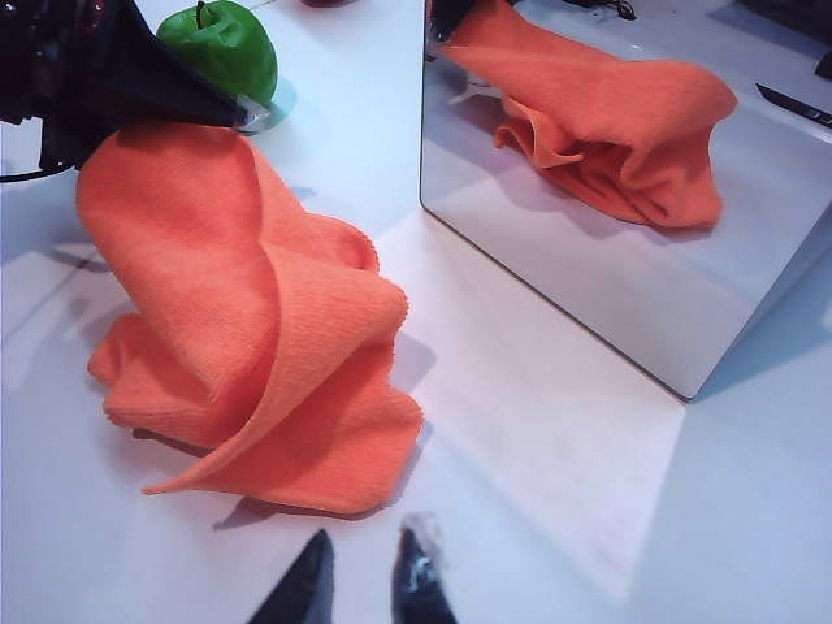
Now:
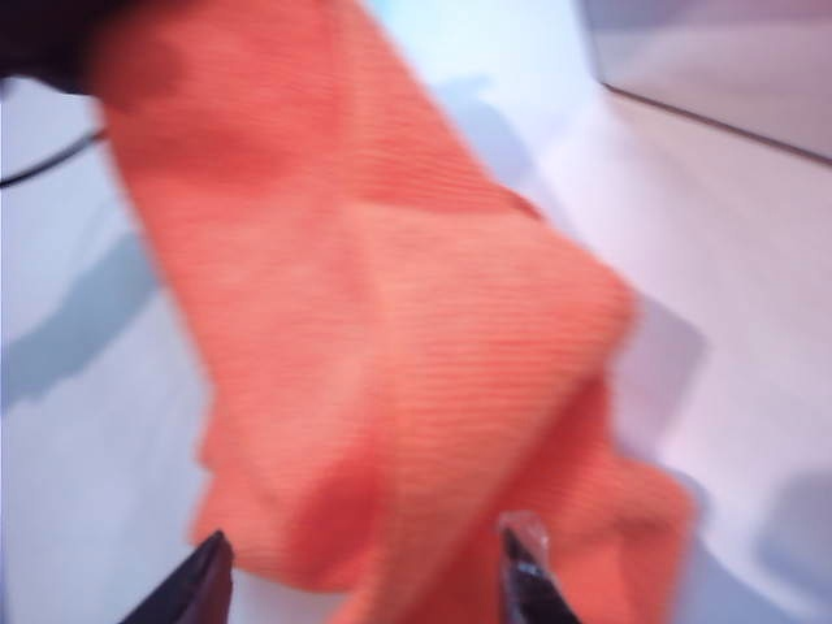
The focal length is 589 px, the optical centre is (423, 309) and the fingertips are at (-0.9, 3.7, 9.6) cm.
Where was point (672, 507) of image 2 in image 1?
[415, 412]
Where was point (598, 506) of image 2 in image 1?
[368, 408]
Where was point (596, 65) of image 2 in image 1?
[421, 193]
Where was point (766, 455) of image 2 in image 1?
[465, 413]
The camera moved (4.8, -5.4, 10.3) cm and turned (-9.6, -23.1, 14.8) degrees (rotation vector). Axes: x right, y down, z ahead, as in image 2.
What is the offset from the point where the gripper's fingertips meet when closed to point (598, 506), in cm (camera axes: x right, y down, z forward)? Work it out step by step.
Match in image 1: (368, 408)
Lens distortion: small
Without the rotation = (368, 408) rotated by (9.6, 23.1, -14.8) degrees = (624, 290)
Parallax in y = 290 - 506 = -216 px
Pixels from centre = 290 - 309 = -19 px
Depth = (focal length · move down - pixels from centre · move ahead) / parallax = (589 · (-5.4) - (-19) · 10.3) / (-216) = (-3180.6 - (-195.7)) / (-216) = -2984.9 / (-216) = 13.8 cm
Right of the camera = (x - centre x) · depth / focal length = (598 - 423) · 13.8 / 589 = 4.1 cm
Down from the camera = (y - centre y) · depth / focal length = (506 - 309) · 13.8 / 589 = 4.6 cm
Offset = (right, down, depth) - fingertips = (4.1, 4.6, 13.8) - (-0.9, 3.7, 9.6) = (5.0, 0.9, 4.2) cm
Between the fingers? no
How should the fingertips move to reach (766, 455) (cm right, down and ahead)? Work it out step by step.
Match in image 1: (465, 413)
Lens distortion: small
Without the rotation = (465, 413) rotated by (9.6, 23.1, -14.8) degrees = (737, 271)
Parallax in y = 271 - 455 = -184 px
Pixels from centre = 271 - 309 = -38 px
Depth = (focal length · move down - pixels from centre · move ahead) / parallax = (589 · (-5.4) - (-38) · 10.3) / (-184) = (-3180.6 - (-391.4)) / (-184) = -2789.2 / (-184) = 15.2 cm
Right of the camera = (x - centre x) · depth / focal length = (766 - 423) · 15.2 / 589 = 8.9 cm
Down from the camera = (y - centre y) · depth / focal length = (455 - 309) · 15.2 / 589 = 3.8 cm
Offset = (right, down, depth) - fingertips = (8.9, 3.8, 15.2) - (-0.9, 3.7, 9.6) = (9.8, 0.1, 5.6) cm
Between the fingers? no
